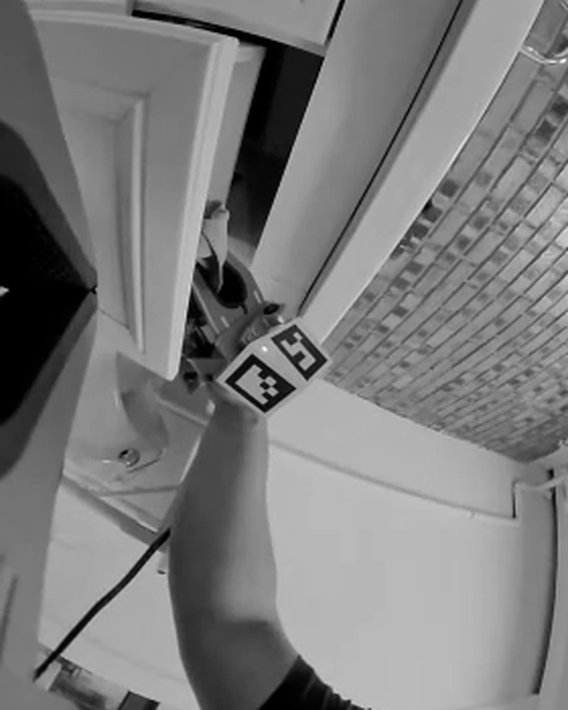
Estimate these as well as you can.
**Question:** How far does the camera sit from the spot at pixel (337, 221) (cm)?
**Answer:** 32.9 centimetres.

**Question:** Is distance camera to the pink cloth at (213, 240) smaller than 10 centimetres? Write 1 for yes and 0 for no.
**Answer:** 0

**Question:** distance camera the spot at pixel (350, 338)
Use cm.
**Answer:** 117.9 centimetres.

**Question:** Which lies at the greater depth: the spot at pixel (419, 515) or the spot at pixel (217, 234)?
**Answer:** The spot at pixel (419, 515).

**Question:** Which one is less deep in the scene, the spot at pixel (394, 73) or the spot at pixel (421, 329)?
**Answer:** The spot at pixel (394, 73).

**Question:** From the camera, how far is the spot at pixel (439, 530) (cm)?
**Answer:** 131.5 centimetres.

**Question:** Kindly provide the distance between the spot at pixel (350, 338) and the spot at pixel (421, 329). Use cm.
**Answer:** 26.6 centimetres.

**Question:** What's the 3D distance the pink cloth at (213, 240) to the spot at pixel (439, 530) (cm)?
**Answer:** 160.3 centimetres.

